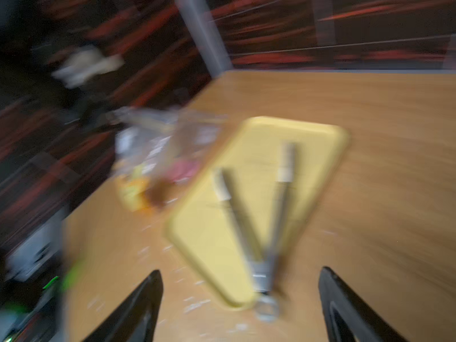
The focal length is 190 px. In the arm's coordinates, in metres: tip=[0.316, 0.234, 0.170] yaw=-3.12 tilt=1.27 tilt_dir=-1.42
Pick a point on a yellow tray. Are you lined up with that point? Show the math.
Yellow tray: at (199, 228)
Going straight down, the gripper lands at: (297, 327)
Gap right in the picture ≈ -0.138 m
Gap up in the picture ≈ 0.132 m
Picture right, in the arm's axes = (cos(yaw), sin(yaw)) = (cos(-3.12), sin(-3.12)) = (-1.000, -0.022)
Picture up, in the arm's axes = (-sin(yaw), cos(yaw)) = (0.022, -1.000)
Move = gap right * picture right + gap up * picture up = -0.138 * (-1.000, -0.022) + 0.132 * (0.022, -1.000) = (0.141, -0.129) m
Goal = tip + move = (0.316, 0.234) + (0.141, -0.129) = (0.457, 0.105) m
Distance to move = sqrt(0.141^2 + (-0.129)^2) = 0.191 m
Lined up (within 0.02 m)? 0.191 >= 0.02, so no
